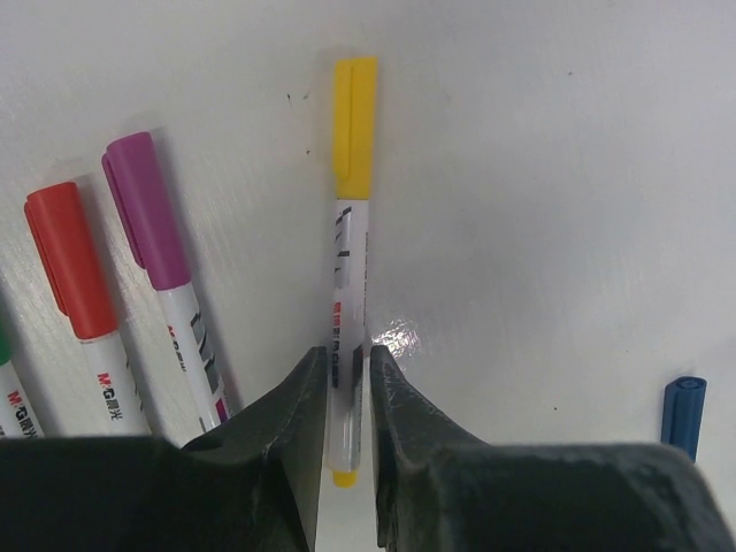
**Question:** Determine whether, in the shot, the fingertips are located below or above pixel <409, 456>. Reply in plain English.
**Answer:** The fingertips appear above pixel <409, 456> in the shot.

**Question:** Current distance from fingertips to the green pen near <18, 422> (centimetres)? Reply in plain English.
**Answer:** From the fingertips, the distance to the green pen near <18, 422> comes to 9.5 cm.

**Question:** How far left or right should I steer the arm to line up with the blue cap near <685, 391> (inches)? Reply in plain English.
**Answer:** The lateral move that lines the hand up with the blue cap near <685, 391> is 5.7 in right.

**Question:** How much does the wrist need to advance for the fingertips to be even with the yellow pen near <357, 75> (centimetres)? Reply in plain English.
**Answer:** Along the gripper's pointing direction, the yellow pen near <357, 75> lies ahead of the fingertips by 4.4 cm.

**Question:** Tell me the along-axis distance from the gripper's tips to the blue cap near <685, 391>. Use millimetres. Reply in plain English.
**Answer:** Along the gripper's pointing direction, the blue cap near <685, 391> lies ahead of the fingertips by 11 mm.

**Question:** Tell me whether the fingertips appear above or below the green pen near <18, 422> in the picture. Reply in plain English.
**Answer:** In the picture, the fingertips are above the green pen near <18, 422>.

